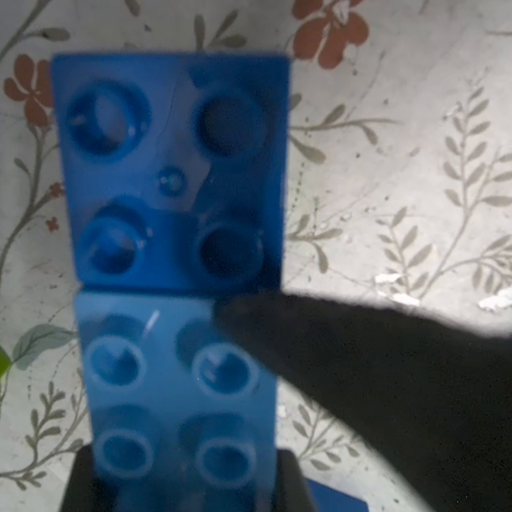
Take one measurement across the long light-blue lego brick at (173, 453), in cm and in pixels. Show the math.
True span ~ 2.9 cm
Edge pixels: (95, 463), (274, 441)
Apparent span = sqrt((274 - 95)**2 + (463 - 441)**2) = 180 px
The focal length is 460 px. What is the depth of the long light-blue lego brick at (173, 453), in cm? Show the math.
Distance = focal length * true span / apparent span = 460 * 2.9 / 180 = 7.4 cm
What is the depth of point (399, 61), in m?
0.110
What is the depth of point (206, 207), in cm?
6.3
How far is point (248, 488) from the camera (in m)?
0.077
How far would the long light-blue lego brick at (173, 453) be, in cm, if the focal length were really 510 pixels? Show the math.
Distance = focal length * true span / apparent span = 510 * 2.9 / 180 = 8.2 cm
